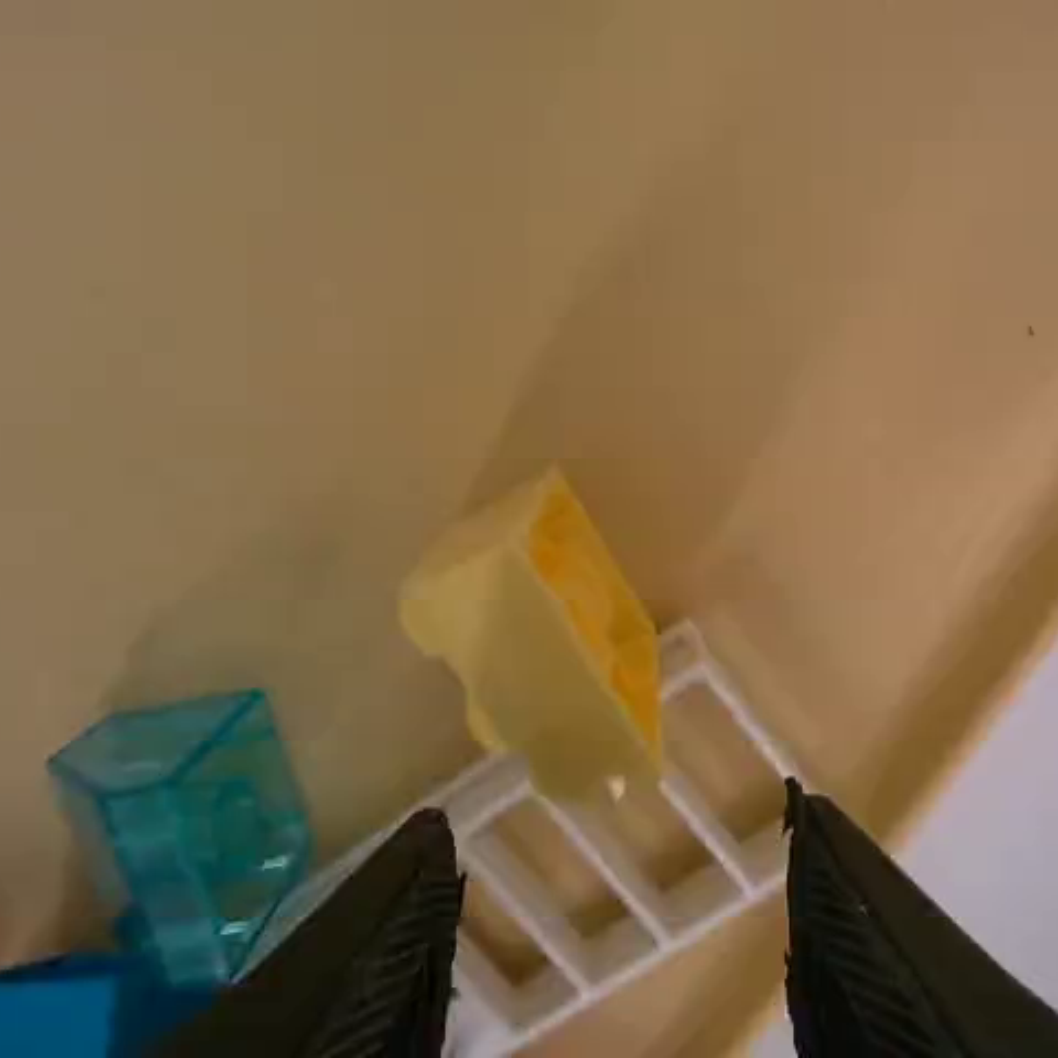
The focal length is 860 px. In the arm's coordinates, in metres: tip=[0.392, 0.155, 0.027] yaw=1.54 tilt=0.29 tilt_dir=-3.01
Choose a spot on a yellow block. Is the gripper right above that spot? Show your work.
Yellow block: at (536, 629)
Going straight down, the gripper lands at: (634, 706)
Offset right in the image ≈ -0.009 m
Offset up in the image ≈ 0.025 m
Image right, in the arm's axes = (cos(yaw), sin(yaw)) = (cos(1.54), sin(1.54)) = (0.031, 1.000)
Image up, in the arm's axes = (-sin(yaw), cos(yaw)) = (-1.000, 0.031)
Move = offset right × image right + offset up × image up = -0.009 × (0.031, 1.000) + 0.025 × (-1.000, 0.031) = (-0.025, -0.008) m
New position = tip + move = (0.392, 0.155) + (-0.025, -0.008) = (0.367, 0.147) m
Length of the move = √((-0.025)² + (-0.008)²) = 0.026 m
Lined up (within 0.02 m)? 0.026 ≥ 0.02, so no
